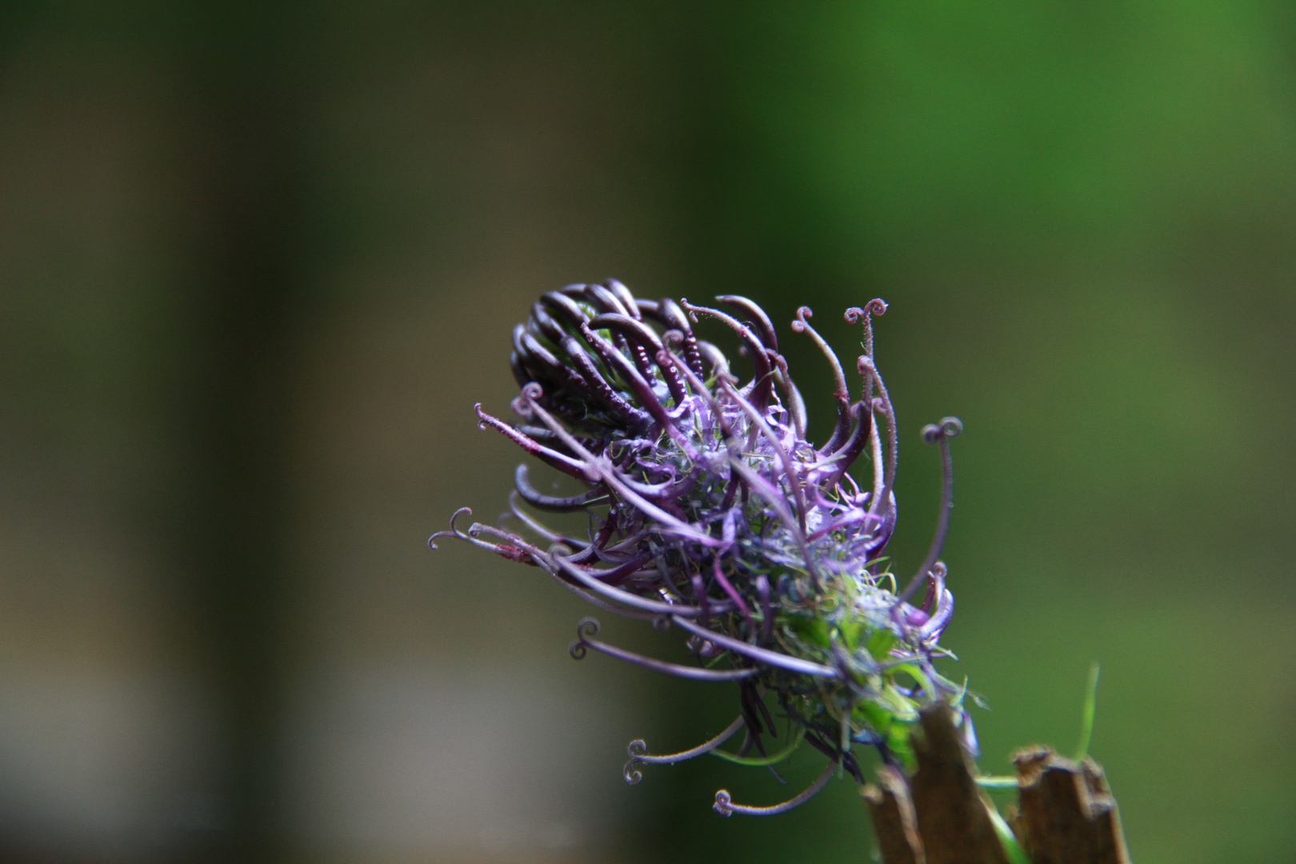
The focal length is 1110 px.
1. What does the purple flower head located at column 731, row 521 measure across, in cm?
3 cm
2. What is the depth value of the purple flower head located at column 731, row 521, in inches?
3 in
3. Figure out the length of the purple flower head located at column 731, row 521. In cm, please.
4 cm
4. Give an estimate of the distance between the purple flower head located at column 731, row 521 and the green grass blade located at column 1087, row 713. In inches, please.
1 in
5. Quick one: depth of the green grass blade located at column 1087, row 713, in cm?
7 cm
